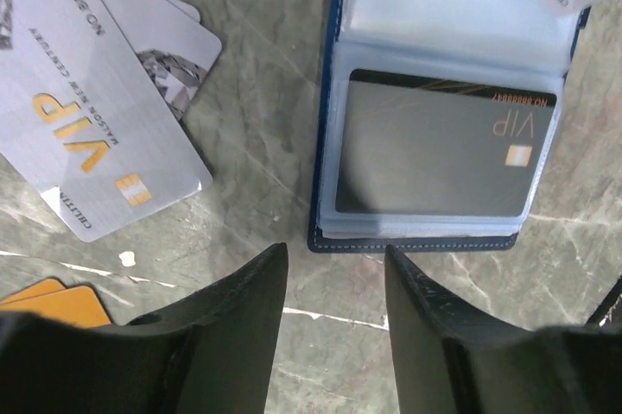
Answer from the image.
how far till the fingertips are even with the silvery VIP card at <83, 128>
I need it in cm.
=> 1.8 centimeters in the pointing direction.
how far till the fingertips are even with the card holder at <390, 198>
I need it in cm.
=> 1.7 centimeters in the pointing direction.
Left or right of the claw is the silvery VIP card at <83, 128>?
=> I'm going with left.
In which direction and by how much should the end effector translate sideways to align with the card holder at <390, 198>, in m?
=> For the card holder at <390, 198>: 0.022 meters right.
